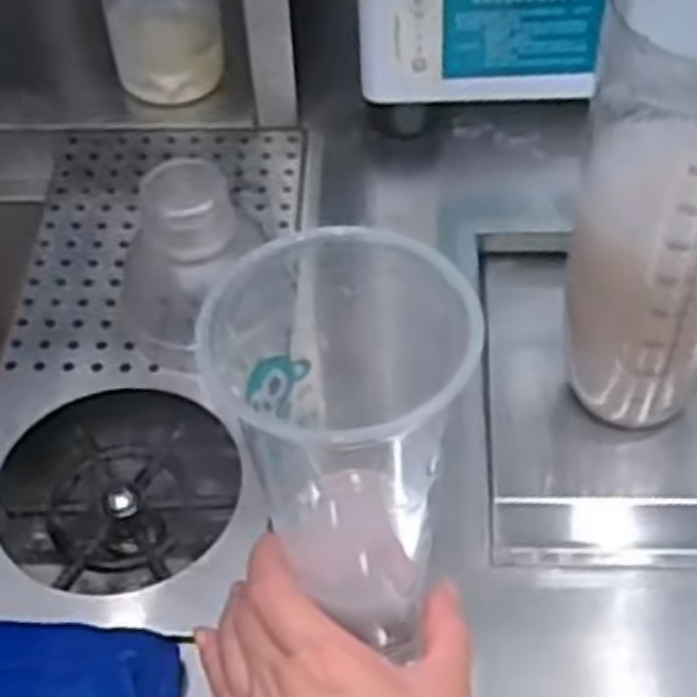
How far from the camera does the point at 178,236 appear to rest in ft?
1.769

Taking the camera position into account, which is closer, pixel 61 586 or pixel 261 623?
pixel 261 623

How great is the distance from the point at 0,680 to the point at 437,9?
1.306 feet

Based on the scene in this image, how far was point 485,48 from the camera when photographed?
61.4 cm

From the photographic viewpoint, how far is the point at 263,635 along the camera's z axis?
1.340ft

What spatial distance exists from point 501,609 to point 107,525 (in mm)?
306

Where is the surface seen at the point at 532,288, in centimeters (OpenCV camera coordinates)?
(10.7, -3.4, 64.2)

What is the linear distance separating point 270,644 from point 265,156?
34.1 centimetres

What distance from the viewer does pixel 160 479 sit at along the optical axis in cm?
53.7

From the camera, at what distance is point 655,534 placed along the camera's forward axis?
0.684 metres

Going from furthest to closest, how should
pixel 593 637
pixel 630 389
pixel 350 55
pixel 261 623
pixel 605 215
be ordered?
1. pixel 593 637
2. pixel 350 55
3. pixel 630 389
4. pixel 605 215
5. pixel 261 623

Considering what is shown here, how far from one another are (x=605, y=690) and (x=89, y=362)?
1.310 feet

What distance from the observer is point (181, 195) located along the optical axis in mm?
526

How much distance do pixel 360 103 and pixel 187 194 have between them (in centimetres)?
17.3

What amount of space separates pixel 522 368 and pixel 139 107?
287 millimetres

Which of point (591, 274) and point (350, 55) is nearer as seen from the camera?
point (591, 274)

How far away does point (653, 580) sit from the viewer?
0.694m

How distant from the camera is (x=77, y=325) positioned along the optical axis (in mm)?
586

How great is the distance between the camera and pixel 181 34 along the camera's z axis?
71.2 centimetres

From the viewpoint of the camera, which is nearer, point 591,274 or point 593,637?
point 591,274

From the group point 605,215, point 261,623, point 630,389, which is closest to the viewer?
point 261,623

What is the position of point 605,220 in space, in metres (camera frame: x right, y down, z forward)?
(0.110, -0.054, 0.476)

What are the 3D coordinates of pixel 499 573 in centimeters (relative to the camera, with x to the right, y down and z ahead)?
(10.0, 14.9, 71.8)
